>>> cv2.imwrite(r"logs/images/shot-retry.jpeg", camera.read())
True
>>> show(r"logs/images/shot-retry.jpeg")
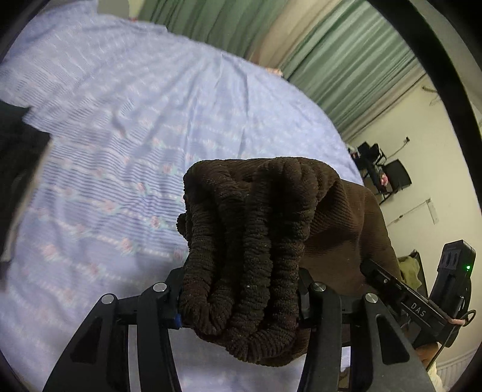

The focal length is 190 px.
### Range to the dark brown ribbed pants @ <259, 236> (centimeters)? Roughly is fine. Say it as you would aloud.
Eight centimetres

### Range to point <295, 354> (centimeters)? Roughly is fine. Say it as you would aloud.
Seven centimetres

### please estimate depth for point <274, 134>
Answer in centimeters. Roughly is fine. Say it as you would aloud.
Fifty-six centimetres

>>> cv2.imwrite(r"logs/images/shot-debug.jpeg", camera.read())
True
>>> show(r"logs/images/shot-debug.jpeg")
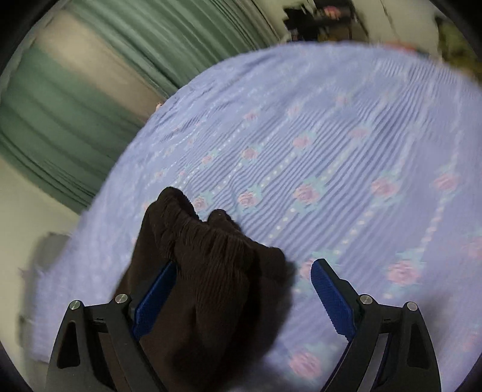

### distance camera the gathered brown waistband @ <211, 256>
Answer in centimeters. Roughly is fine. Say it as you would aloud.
Eleven centimetres

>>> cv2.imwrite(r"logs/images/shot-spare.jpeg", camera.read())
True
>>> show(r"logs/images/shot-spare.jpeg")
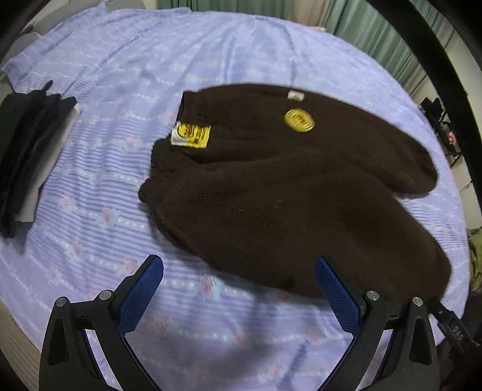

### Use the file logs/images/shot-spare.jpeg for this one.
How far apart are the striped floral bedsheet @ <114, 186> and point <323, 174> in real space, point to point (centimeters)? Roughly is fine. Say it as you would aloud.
Twenty-two centimetres

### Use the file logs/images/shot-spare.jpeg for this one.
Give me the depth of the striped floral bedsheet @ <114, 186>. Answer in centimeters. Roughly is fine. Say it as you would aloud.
Eighteen centimetres

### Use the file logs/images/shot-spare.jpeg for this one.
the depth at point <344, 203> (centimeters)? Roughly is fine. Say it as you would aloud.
Sixteen centimetres

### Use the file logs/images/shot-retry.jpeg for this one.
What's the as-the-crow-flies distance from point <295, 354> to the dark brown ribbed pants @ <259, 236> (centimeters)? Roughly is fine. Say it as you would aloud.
Seven centimetres

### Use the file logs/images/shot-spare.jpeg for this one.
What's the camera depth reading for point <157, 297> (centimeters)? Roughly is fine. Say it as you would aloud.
Fifteen centimetres

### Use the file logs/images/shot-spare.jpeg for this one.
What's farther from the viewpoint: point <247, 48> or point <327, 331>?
Point <247, 48>

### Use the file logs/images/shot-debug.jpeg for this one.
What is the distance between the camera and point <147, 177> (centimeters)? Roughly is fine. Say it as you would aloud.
Thirty-six centimetres

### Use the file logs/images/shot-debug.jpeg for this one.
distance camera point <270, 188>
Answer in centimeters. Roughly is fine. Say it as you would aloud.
Seventeen centimetres

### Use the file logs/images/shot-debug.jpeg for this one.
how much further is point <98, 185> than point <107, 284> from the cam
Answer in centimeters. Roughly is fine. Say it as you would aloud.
One hundred forty-two centimetres

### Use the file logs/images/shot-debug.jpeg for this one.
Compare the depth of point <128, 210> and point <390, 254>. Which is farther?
Point <128, 210>

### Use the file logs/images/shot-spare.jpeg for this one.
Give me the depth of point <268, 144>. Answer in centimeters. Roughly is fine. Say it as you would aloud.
Nineteen centimetres

